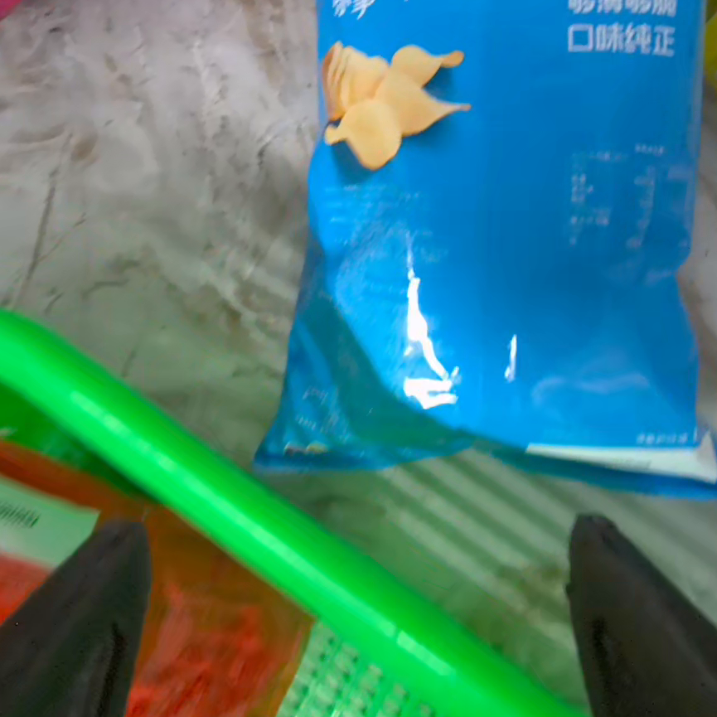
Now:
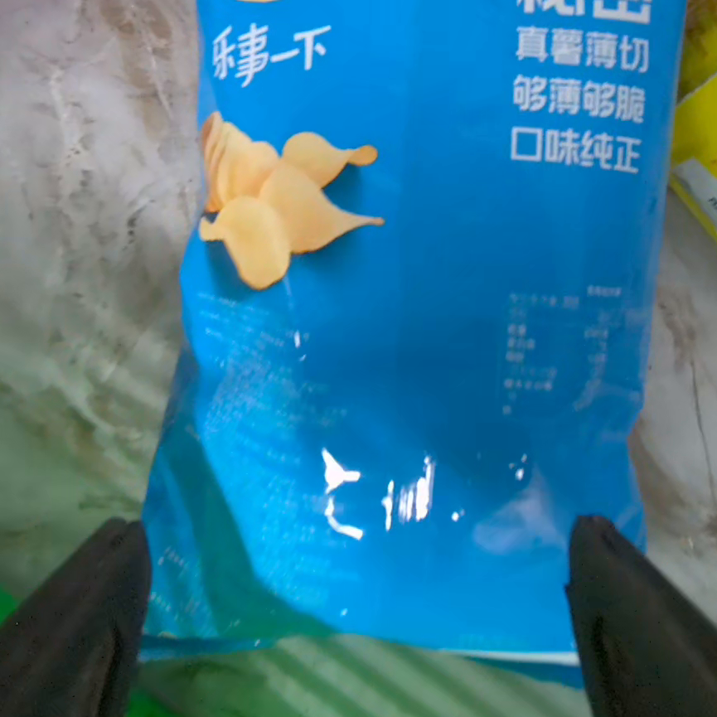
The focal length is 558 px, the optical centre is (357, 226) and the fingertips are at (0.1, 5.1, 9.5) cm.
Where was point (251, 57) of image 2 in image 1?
out of view
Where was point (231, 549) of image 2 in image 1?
[362, 372]
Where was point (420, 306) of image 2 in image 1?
[502, 167]
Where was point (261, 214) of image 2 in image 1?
[377, 110]
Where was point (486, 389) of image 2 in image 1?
[556, 228]
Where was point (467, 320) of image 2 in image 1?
[538, 176]
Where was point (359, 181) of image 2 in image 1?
[450, 78]
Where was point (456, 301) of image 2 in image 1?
[529, 161]
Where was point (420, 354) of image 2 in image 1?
[503, 204]
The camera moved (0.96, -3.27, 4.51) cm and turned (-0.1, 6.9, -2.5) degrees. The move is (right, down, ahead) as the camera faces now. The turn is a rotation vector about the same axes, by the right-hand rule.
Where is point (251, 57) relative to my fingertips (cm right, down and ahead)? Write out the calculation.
Match in image 1: out of view, so can't triangulate
Estimated depth ~ 14.0 cm
Right of the camera ~ -2.7 cm
Down from the camera ~ -4.0 cm
From the fingertips = (right, down, depth) - fingertips = (-2.7, -4.0, 14.0) - (0.1, 5.1, 9.5) = (-2.8, -9.1, 4.5) cm
Would the fingertips close on that exact spot? no
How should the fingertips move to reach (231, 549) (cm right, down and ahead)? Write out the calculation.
Match in image 1: (362, 372)
Lens distortion: small
Corrected for the turn = (362, 372) rotated by (0.1, -6.9, 2.5) degrees = (288, 371)
Disparity in y = 371 - 549 = -178 px
Pixels from centre = 371 - 226 = 145 px
Depth = (focal length * move down - pixels from centre * move ahead) / disparity = (558 * (-3.27) - 145 * 4.51) / (-178) = (-1824.66 - 653.95) / (-178) = -2478.61 / (-178) = 13.9 cm
Right of the camera ~ -3.1 cm
Down from the camera ~ 7.5 cm
From the fingertips = (right, down, depth) - fingertips = (-3.1, 7.5, 13.9) - (0.1, 5.1, 9.5) = (-3.2, 2.4, 4.4) cm
Would the fingertips close on that exact spot? no
